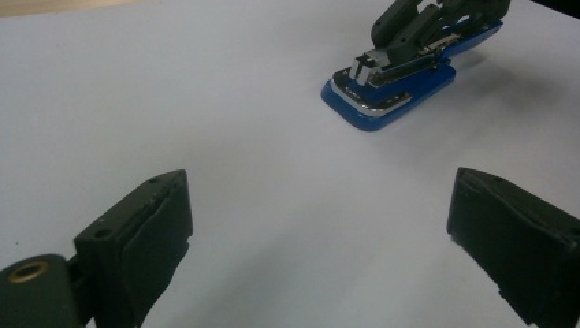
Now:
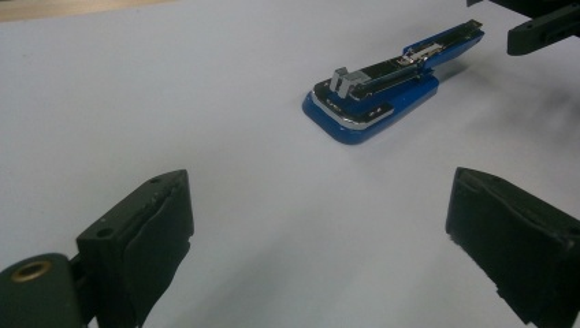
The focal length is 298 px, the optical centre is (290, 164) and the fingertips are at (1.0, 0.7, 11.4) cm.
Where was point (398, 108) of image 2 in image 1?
[416, 96]
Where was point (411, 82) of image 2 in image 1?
[427, 71]
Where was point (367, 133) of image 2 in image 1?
[385, 120]
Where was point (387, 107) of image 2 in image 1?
[405, 95]
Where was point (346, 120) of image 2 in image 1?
[364, 107]
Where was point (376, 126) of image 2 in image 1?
[394, 113]
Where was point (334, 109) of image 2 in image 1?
[354, 97]
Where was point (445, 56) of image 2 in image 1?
[462, 46]
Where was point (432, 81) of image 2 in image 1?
[450, 70]
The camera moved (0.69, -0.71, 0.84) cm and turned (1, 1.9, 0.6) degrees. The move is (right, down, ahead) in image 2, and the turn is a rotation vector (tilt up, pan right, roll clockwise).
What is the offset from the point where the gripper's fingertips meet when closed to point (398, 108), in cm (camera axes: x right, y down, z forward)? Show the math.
In image 1: (416, 96)
Lens distortion: small
Without the rotation = (416, 96) rotated by (-1, -1.9, -0.6) degrees = (403, 101)
Disparity in y = 101 − 108 = -7 px, too small to triangulate
Depth by eye ≈ 23.7 cm
Right of the camera = (x − centre x) × depth / focal length = (398 − 290) × 23.7 / 298 = 8.6 cm
Down from the camera = (y − centre y) × depth / focal length = (108 − 164) × 23.7 / 298 = -4.5 cm
From the fingertips = (right, down, depth) − fingertips = (8.6, -4.5, 23.7) − (1.0, 0.7, 11.4) = (7.6, -5.2, 12.3) cm
Would closing now pinch that exact spot? no
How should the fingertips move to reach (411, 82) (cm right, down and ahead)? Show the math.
In image 1: (427, 71)
Lens distortion: small
Without the rotation = (427, 71) rotated by (-1, -1.9, -0.6) degrees = (414, 77)
Disparity in y = 77 − 82 = -5 px, too small to triangulate
Depth by eye ≈ 25.8 cm
Right of the camera = (x − centre x) × depth / focal length = (411 − 290) × 25.8 / 298 = 10.5 cm
Down from the camera = (y − centre y) × depth / focal length = (82 − 164) × 25.8 / 298 = -7.1 cm
From the fingertips = (right, down, depth) − fingertips = (10.5, -7.1, 25.8) − (1.0, 0.7, 11.4) = (9.5, -7.8, 14.4) cm
Would closing now pinch that exact spot? no
